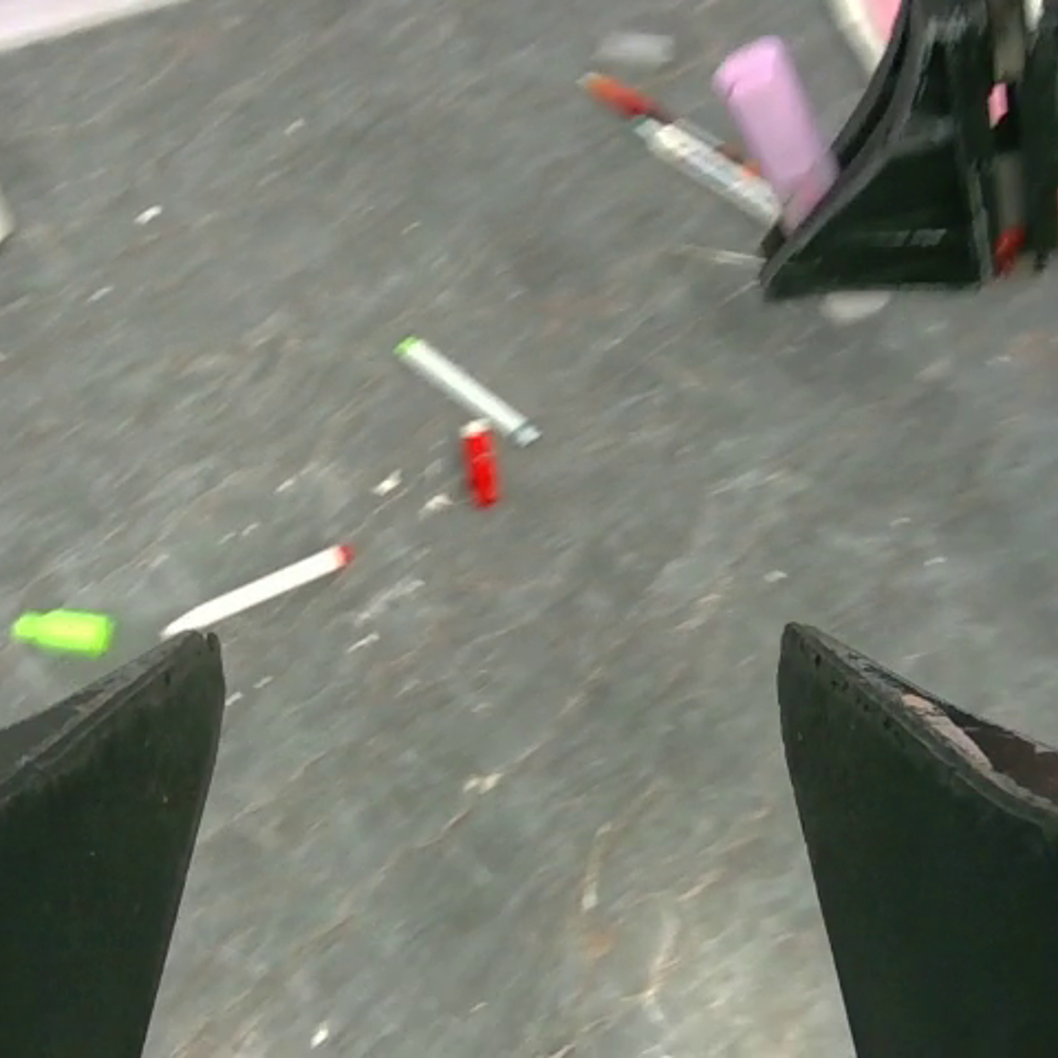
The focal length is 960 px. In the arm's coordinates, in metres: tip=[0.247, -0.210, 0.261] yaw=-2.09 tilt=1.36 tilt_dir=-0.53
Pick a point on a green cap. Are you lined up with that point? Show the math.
Green cap: pixel (65, 633)
Where the gripper would land, going straight down: (452, 876)
Gap right in the image ≈ -0.160 m
Gap up in the image ≈ 0.091 m
Image right, in the arm's axes = (cos(yaw), sin(yaw)) = (cos(-2.09), sin(-2.09)) = (-0.496, -0.868)
Image up, in the arm's axes = (-sin(yaw), cos(yaw)) = (0.868, -0.496)
Move = gap right · image right + gap up · image up = -0.160 · (-0.496, -0.868) + 0.091 · (0.868, -0.496) = (0.158, 0.094) m
New position = tip + move = (0.247, -0.210) + (0.158, 0.094) = (0.405, -0.116) m
Distance to move = √(0.158² + 0.094²) = 0.184 m
Lined up (within 0.02 m)? 0.184 ≥ 0.02, so no
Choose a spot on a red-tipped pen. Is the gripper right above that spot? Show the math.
Red-tipped pen: pixel (261, 589)
Where the gripper would land, going straight down: (452, 876)
Gap right in the image ≈ -0.084 m
Gap up in the image ≈ 0.114 m
Image right, in the arm's axes = (cos(yaw), sin(yaw)) = (cos(-2.09), sin(-2.09)) = (-0.496, -0.868)
Image up, in the arm's axes = (-sin(yaw), cos(yaw)) = (0.868, -0.496)
Move = gap right · image right + gap up · image up = -0.084 · (-0.496, -0.868) + 0.114 · (0.868, -0.496) = (0.141, 0.016) m
New position = tip + move = (0.247, -0.210) + (0.141, 0.016) = (0.388, -0.194) m
Distance to move = √(0.141² + 0.016²) = 0.142 m
Lined up (within 0.02 m)? 0.142 ≥ 0.02, so no
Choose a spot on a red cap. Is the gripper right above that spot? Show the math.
Red cap: pixel (477, 463)
Where the gripper would land, going straight down: (452, 876)
Gap right in the image ≈ 0.006 m
Gap up in the image ≈ 0.176 m
Image right, in the arm's axes = (cos(yaw), sin(yaw)) = (cos(-2.09), sin(-2.09)) = (-0.496, -0.868)
Image up, in the arm's axes = (-sin(yaw), cos(yaw)) = (0.868, -0.496)
Move = gap right · image right + gap up · image up = 0.006 · (-0.496, -0.868) + 0.176 · (0.868, -0.496) = (0.150, -0.093) m
New position = tip + move = (0.247, -0.210) + (0.150, -0.093) = (0.397, -0.303) m
Distance to move = √(0.150² + (-0.093)²) = 0.176 m
Lined up (within 0.02 m)? 0.176 ≥ 0.02, so no
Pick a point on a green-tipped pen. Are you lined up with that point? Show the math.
Green-tipped pen: pixel (466, 391)
Where the gripper would land, going straight down: (452, 876)
Gap right in the image ≈ 0.001 m
Gap up in the image ≈ 0.220 m
Image right, in the arm's axes = (cos(yaw), sin(yaw)) = (cos(-2.09), sin(-2.09)) = (-0.496, -0.868)
Image up, in the arm's axes = (-sin(yaw), cos(yaw)) = (0.868, -0.496)
Move = gap right · image right + gap up · image up = 0.001 · (-0.496, -0.868) + 0.220 · (0.868, -0.496) = (0.190, -0.110) m
New position = tip + move = (0.247, -0.210) + (0.190, -0.110) = (0.437, -0.320) m
Distance to move = √(0.190² + (-0.110)²) = 0.220 m
Lined up (within 0.02 m)? 0.220 ≥ 0.02, so no
